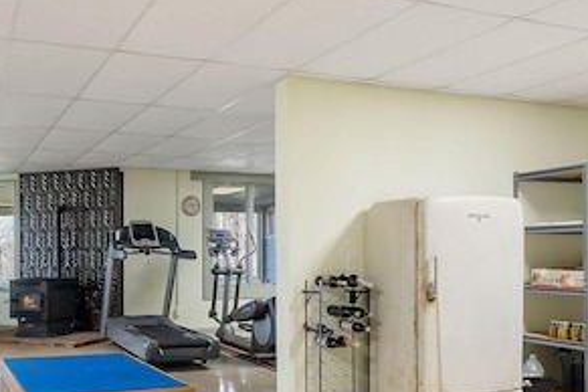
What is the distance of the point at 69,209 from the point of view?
350 inches

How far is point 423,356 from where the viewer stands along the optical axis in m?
4.16

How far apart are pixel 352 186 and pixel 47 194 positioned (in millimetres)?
5997

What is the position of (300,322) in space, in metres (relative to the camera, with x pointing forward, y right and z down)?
(4.46, 0.02, 0.95)

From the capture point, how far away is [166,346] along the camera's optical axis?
248 inches

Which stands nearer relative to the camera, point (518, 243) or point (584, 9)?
point (584, 9)

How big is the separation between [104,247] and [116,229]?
0.41m

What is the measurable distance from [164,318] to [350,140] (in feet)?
14.4

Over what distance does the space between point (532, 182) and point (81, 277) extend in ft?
20.4

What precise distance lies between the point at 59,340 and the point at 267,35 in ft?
19.0

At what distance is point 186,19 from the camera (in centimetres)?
336

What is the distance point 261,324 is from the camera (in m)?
6.92

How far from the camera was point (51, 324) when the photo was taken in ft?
26.1

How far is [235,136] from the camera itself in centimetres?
668

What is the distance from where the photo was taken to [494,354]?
14.4ft

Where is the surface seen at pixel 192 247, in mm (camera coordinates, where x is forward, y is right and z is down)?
(9305, -1636, 826)

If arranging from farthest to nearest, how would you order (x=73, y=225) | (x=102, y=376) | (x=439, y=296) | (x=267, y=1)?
(x=73, y=225)
(x=102, y=376)
(x=439, y=296)
(x=267, y=1)

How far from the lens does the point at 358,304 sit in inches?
182

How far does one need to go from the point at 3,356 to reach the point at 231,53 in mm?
5078

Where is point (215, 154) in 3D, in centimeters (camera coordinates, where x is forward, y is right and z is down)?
(780, -107, -53)

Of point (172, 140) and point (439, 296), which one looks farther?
point (172, 140)

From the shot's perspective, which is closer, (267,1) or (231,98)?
(267,1)

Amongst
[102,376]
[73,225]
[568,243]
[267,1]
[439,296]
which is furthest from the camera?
[73,225]
